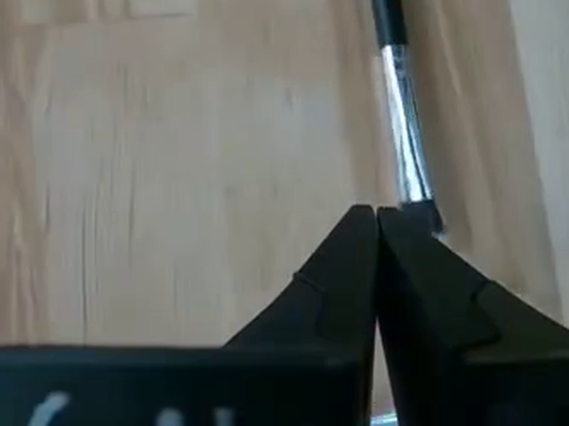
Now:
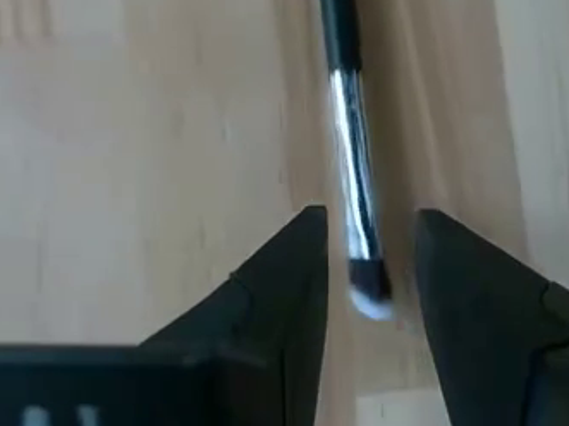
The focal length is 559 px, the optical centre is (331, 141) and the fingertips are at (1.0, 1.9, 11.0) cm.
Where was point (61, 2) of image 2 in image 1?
out of view
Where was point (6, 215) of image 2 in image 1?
[97, 176]
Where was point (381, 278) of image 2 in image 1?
[435, 216]
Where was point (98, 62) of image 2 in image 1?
[175, 38]
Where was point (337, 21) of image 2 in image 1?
[386, 3]
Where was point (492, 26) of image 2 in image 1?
[506, 5]
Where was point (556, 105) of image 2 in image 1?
[558, 71]
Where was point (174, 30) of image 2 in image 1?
[241, 8]
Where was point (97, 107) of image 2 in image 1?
[176, 77]
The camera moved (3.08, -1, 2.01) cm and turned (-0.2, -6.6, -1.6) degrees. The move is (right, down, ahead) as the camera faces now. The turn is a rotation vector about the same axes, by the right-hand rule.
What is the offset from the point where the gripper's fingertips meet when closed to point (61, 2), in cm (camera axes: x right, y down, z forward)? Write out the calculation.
Same point in image 1: out of view, so can't triangulate
Depth by eye ≈ 12.8 cm
Right of the camera = (x − centre x) × depth / focal length = (61 − 331) × 12.8 / 559 = -6.2 cm
Down from the camera = (y − centre y) × depth / focal length = (2 − 141) × 12.8 / 559 = -3.2 cm
From the fingertips = (right, down, depth) − fingertips = (-6.2, -3.2, 12.8) − (1.0, 1.9, 11.0) = (-7.2, -5.1, 1.8) cm
Would closing now pinch that exact spot? no
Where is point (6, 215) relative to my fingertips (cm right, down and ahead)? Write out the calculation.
Same point in image 1: (97, 176)
Lens distortion: small
With the camera's turn undone = (97, 176) rotated by (0.2, 6.6, 1.6) degrees = (169, 167)
Disparity in x = 169 − 6 = 163 px
Pixels from centre = 169 − 331 = -162 px
Depth = (focal length × move right − pixels from centre × move ahead) / disparity = (559 × 3.08 − (-162) × 2.01) / 163 = (1721.72 − (-325.62)) / 163 = 2047.34 / 163 = 12.6 cm
Right of the camera = (x − centre x) × depth / focal length = (6 − 331) × 12.6 / 559 = -7.3 cm
Down from the camera = (y − centre y) × depth / focal length = (215 − 141) × 12.6 / 559 = 1.7 cm
From the fingertips = (right, down, depth) − fingertips = (-7.3, 1.7, 12.6) − (1.0, 1.9, 11.0) = (-8.3, -0.2, 1.6) cm
Would closing now pinch that exact spot? no
